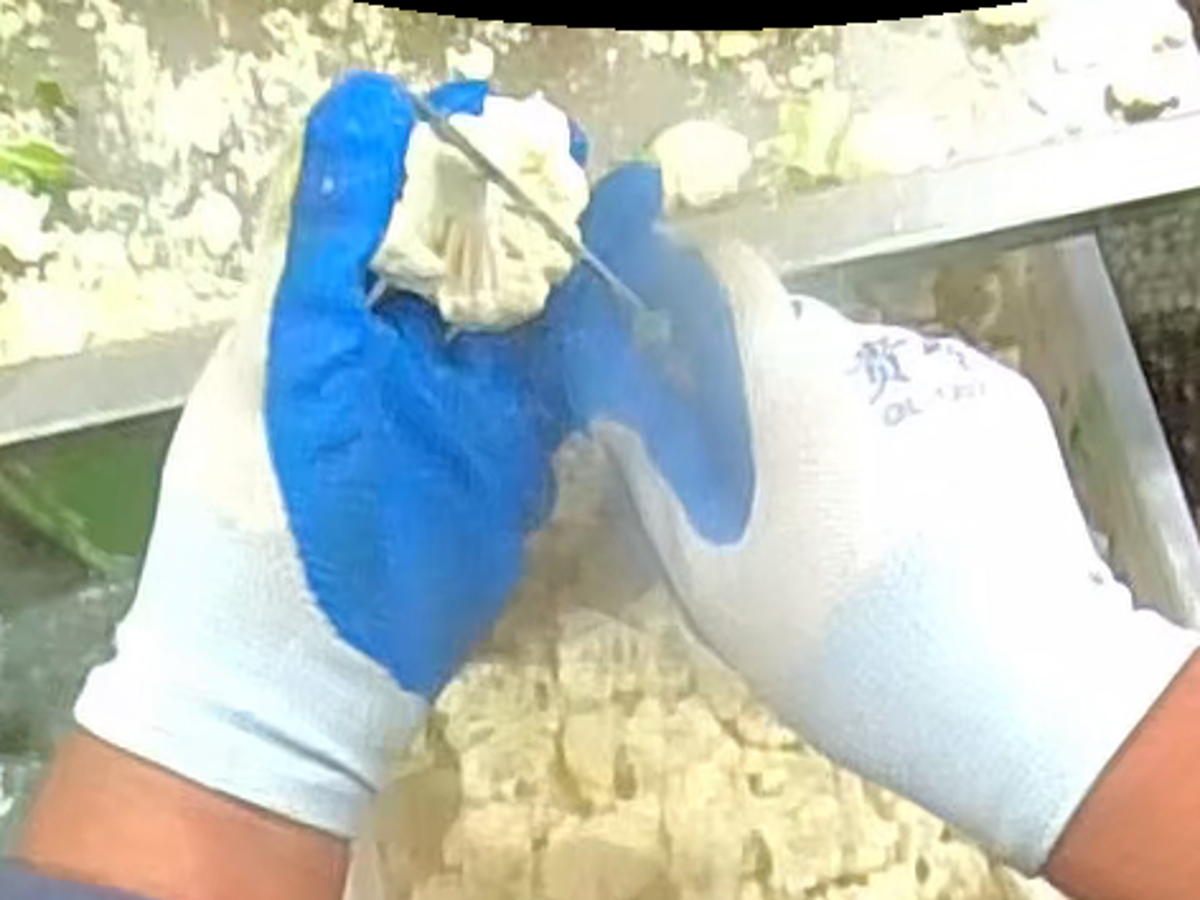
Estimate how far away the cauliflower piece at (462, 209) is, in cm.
40.1
